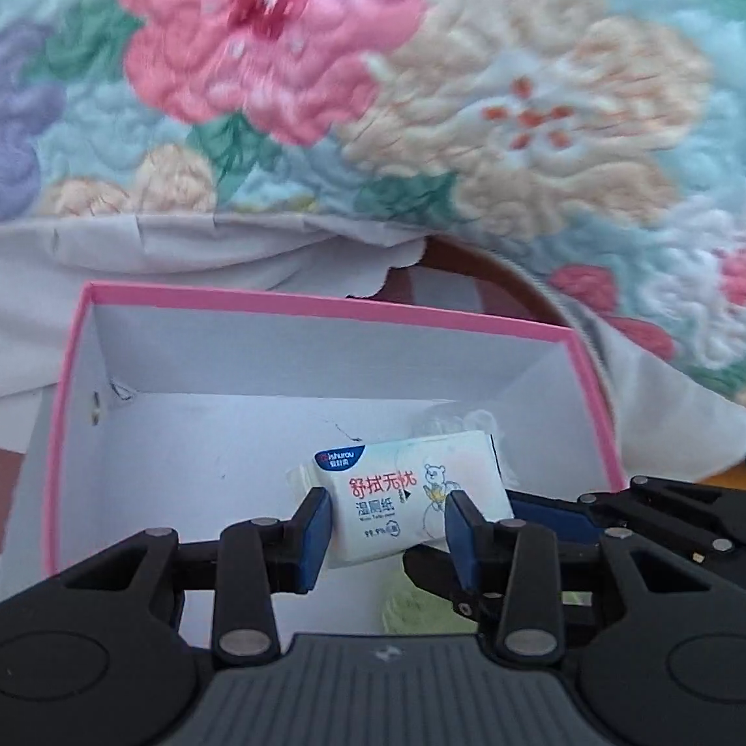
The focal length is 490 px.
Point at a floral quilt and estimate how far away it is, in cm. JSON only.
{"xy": [682, 158], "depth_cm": 17.6}
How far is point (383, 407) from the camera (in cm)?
35.0
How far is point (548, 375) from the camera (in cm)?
31.8
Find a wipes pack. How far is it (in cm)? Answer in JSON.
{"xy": [388, 490], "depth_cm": 16.5}
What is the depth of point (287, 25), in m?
0.175
